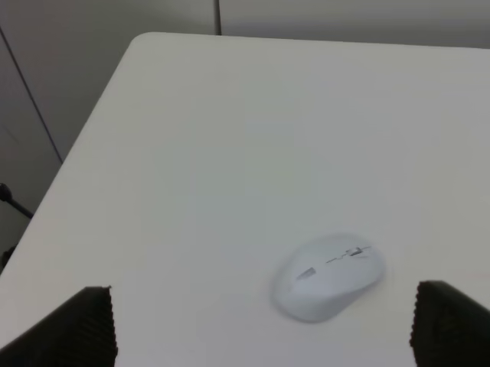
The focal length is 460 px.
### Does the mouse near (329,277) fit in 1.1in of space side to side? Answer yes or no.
no

